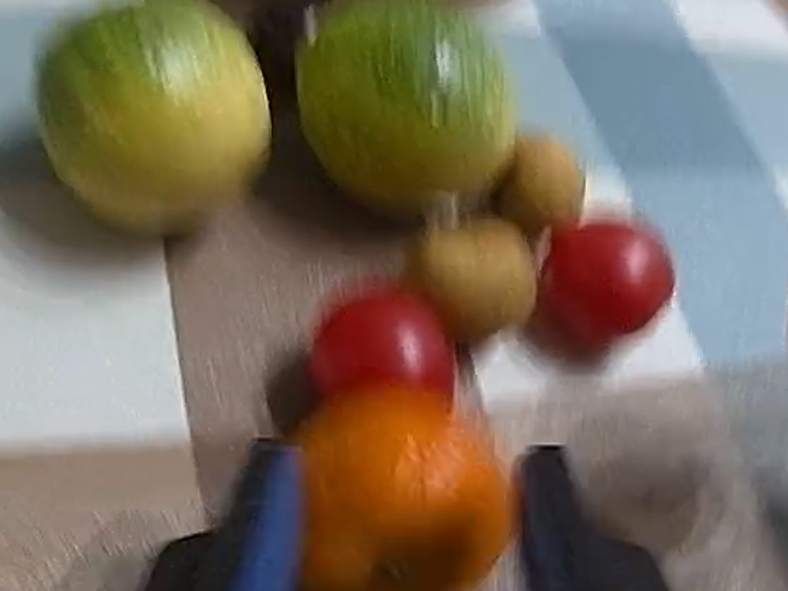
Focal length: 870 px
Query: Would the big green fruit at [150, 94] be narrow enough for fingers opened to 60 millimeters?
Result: Yep
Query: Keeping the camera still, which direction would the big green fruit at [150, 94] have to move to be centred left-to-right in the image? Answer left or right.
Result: Right
